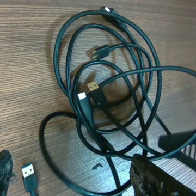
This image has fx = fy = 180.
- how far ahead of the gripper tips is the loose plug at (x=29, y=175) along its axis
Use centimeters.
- Estimated 7.2 centimetres.
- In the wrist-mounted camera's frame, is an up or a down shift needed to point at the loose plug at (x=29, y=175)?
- The answer is down.
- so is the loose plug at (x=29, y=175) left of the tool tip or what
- yes
